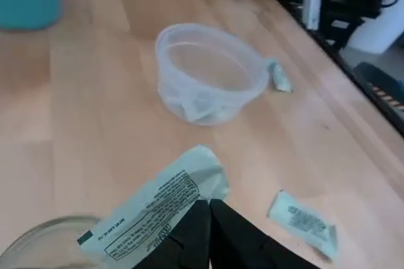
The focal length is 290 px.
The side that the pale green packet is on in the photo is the right.
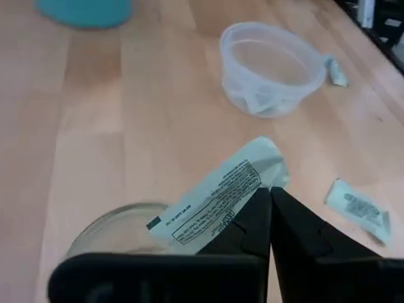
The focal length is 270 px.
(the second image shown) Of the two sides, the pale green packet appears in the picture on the right.
